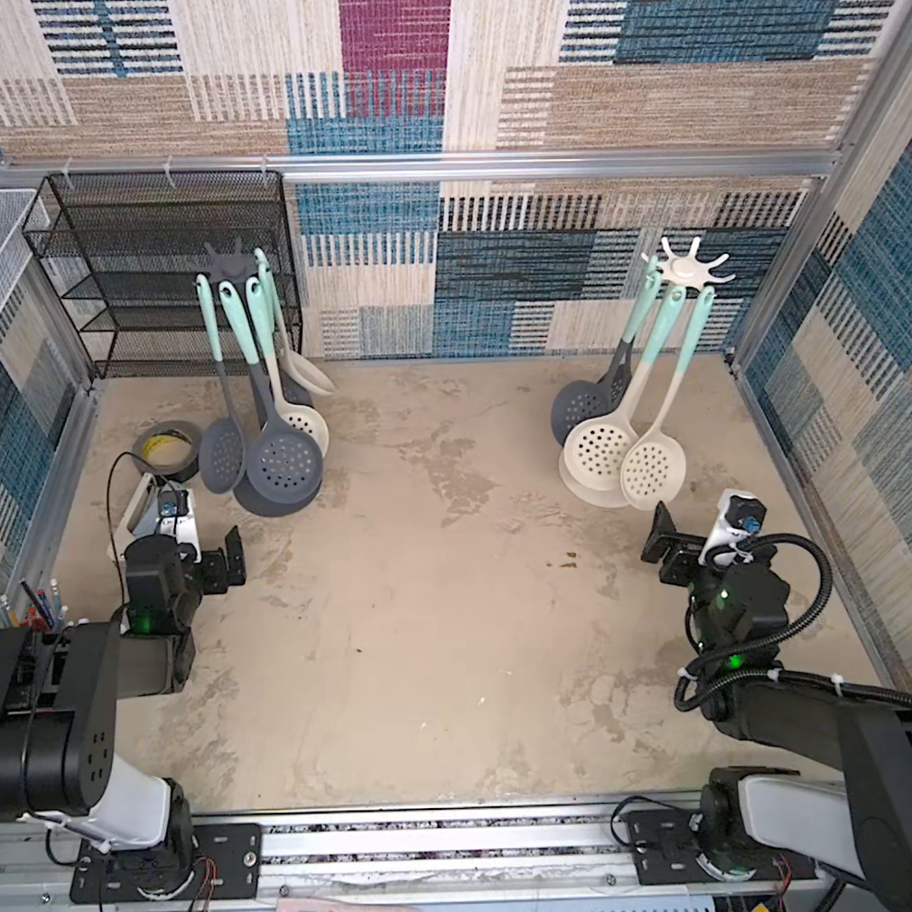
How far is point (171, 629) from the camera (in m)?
0.741
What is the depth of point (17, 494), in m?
1.052
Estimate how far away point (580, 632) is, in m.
0.926
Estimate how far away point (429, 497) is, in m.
1.057
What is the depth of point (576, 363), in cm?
123.7
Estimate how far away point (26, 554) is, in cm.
105.2
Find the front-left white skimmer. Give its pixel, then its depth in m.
(302, 425), 0.955 m
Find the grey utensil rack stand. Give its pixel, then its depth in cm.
(233, 267), 76.2 cm
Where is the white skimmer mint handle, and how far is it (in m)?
(309, 375), 1.065 m
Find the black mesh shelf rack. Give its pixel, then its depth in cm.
(125, 248), 108.2 cm
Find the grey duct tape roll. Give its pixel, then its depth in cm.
(181, 476), 106.9 cm
